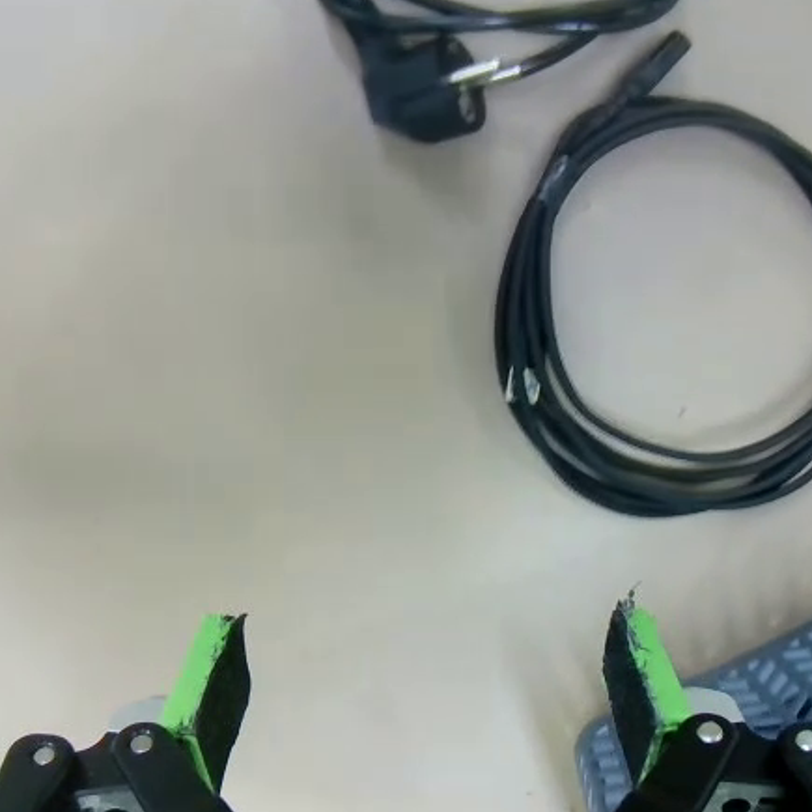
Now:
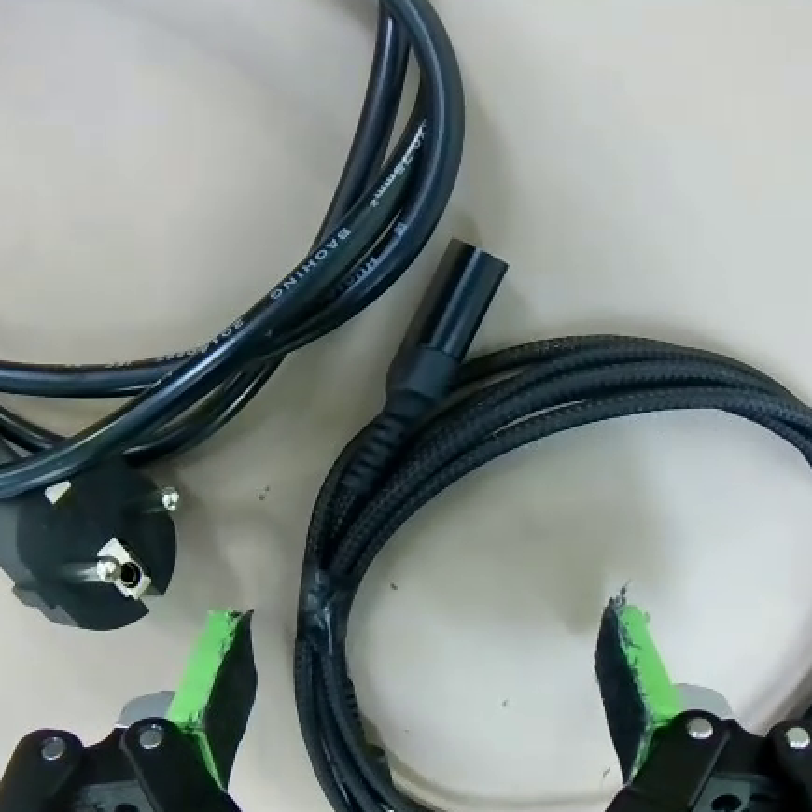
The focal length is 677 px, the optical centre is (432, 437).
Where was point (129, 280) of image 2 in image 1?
[485, 5]
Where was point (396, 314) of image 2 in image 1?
[619, 67]
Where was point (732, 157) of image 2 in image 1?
[789, 59]
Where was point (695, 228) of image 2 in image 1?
[767, 83]
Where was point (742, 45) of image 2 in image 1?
[801, 14]
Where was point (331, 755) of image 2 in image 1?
[512, 305]
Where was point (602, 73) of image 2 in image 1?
[732, 3]
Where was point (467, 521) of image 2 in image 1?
[631, 182]
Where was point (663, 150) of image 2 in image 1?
[756, 44]
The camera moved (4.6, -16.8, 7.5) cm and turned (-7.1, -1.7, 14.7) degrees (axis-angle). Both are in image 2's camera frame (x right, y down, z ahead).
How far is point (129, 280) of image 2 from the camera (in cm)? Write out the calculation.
In image 1: (485, 5)
Lens distortion: too large to triangulate
Estimated depth ≈ 13.6 cm
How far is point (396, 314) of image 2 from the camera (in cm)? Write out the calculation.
In image 1: (619, 67)
Lens distortion: too large to triangulate
Estimated depth ≈ 14.2 cm
